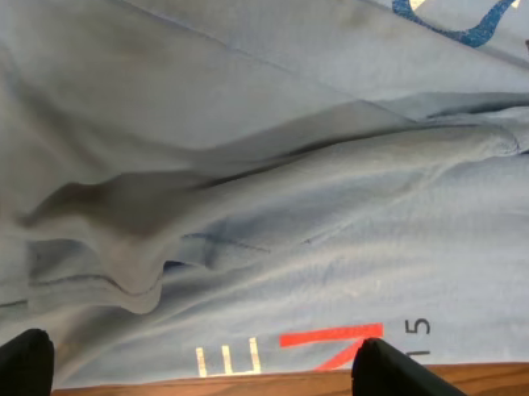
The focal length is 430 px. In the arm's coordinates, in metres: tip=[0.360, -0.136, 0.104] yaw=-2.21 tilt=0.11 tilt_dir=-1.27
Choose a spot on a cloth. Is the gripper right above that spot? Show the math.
Cloth: at (233, 176)
Going straight down, the gripper lands at: (190, 199)
Offset right in the image ≈ 0.019 m
Offset up in the image ≈ 0.008 m
Image right, in the arm's axes = (cos(yaw), sin(yaw)) = (cos(-2.21), sin(-2.21)) = (-0.597, -0.803)
Image up, in the arm's axes = (-sin(yaw), cos(yaw)) = (0.803, -0.597)
Move = offset right × image right + offset up × image up = 0.019 × (-0.597, -0.803) + 0.008 × (0.803, -0.597) = (-0.005, -0.020) m
Target = tip + move = (0.360, -0.136) + (-0.005, -0.020) = (0.355, -0.156) m
Distance to move = √((-0.005)² + (-0.020)²) = 0.021 m
Lined up (within 0.02 m)? 0.021 ≥ 0.02, so no
